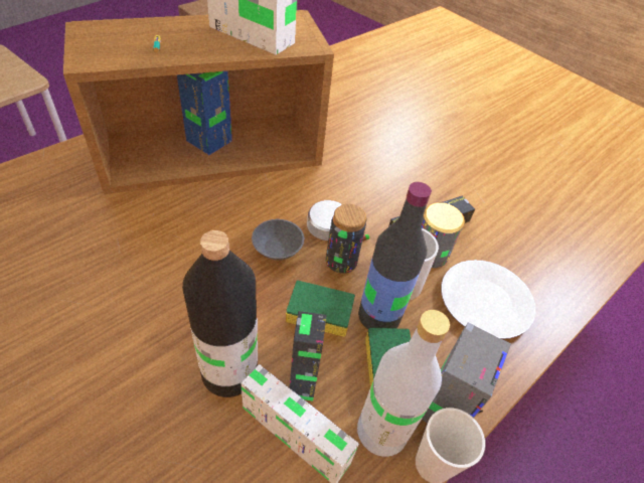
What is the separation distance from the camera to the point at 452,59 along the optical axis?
1499 mm

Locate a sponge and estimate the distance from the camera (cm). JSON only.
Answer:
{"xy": [321, 304], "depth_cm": 82.9}

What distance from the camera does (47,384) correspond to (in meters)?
0.73

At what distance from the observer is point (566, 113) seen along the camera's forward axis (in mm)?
1356

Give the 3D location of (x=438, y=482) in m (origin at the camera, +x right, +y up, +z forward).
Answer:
(0.161, -0.334, 0.682)

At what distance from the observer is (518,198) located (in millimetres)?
1103

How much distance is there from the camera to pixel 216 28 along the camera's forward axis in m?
0.94

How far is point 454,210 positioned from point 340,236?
223 millimetres

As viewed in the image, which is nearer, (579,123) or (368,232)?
(368,232)

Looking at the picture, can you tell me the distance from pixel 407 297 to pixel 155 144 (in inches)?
26.33

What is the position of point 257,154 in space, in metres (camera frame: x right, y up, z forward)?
(-0.145, 0.195, 1.099)

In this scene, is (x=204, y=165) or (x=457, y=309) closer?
(x=457, y=309)

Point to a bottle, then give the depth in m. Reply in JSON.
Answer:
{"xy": [395, 264], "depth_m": 0.701}

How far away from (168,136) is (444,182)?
634 millimetres

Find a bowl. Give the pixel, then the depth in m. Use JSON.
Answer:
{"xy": [278, 238], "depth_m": 0.957}

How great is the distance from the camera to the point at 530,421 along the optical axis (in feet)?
5.52

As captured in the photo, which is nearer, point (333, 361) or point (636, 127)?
point (333, 361)

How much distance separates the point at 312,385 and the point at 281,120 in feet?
2.30

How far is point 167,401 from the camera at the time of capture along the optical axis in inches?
28.81

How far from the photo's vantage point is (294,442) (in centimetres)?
67.5
